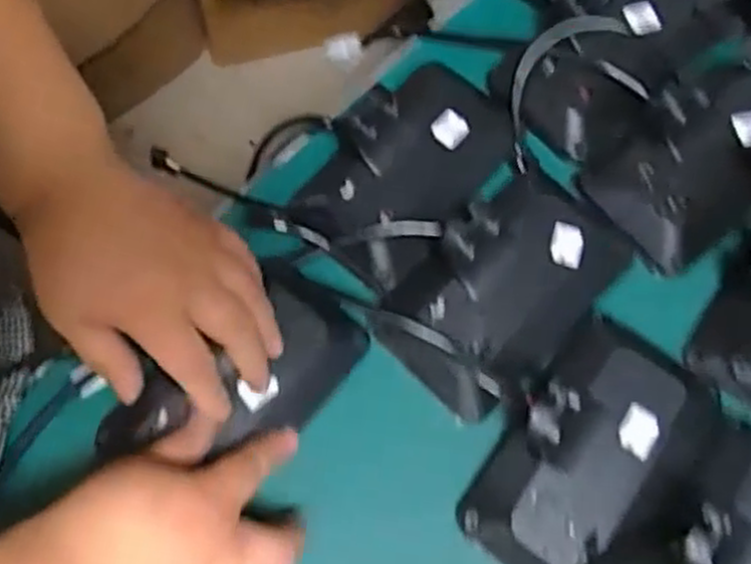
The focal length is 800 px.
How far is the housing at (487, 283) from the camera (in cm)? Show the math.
Edge pixels: (583, 212), (418, 379)
Real size ~ 14.1 cm
Size in the image = sqrt((583 - 418)**2 + (379 - 212)**2) = 235 px
Distance from the camera = focal length * real size / size in the image = 800 * 14.1 / 235 = 48.0 cm
